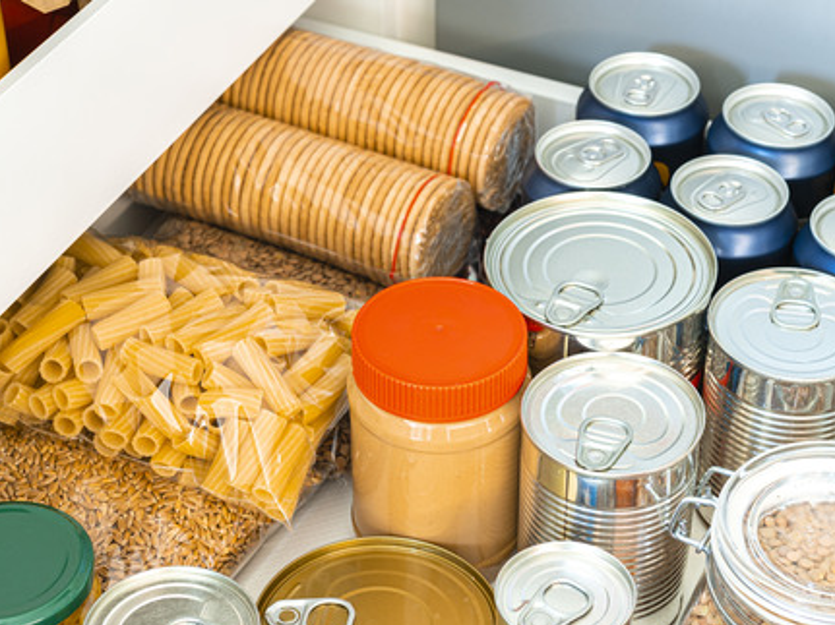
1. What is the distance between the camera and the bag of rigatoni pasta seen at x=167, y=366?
around 111.0 cm
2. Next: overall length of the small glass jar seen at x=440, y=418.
around 11.5 cm
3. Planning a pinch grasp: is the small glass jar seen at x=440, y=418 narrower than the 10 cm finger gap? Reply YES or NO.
YES
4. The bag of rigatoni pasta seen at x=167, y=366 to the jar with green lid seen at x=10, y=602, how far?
around 16.5 cm
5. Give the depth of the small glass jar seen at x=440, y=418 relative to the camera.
around 103.1 cm
